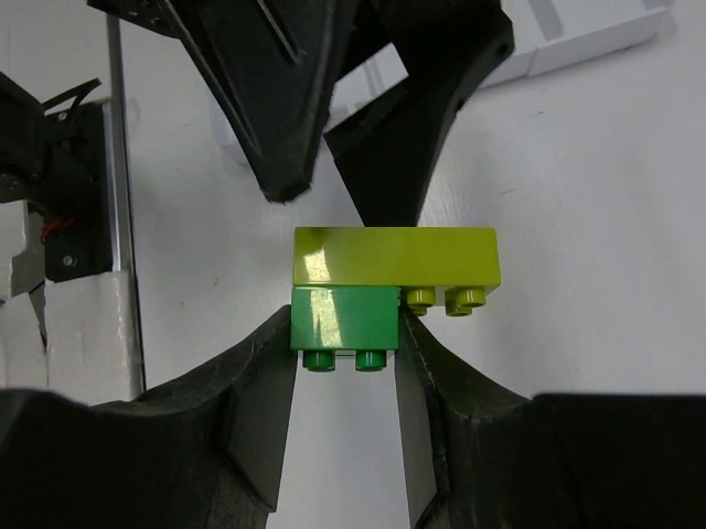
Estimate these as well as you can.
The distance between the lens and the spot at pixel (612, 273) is 38 centimetres.
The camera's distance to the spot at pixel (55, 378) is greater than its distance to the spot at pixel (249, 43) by 31 centimetres.
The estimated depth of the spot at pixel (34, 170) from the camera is 38 centimetres.
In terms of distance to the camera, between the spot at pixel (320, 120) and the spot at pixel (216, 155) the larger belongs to the spot at pixel (216, 155).
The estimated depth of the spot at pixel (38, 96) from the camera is 51 centimetres.
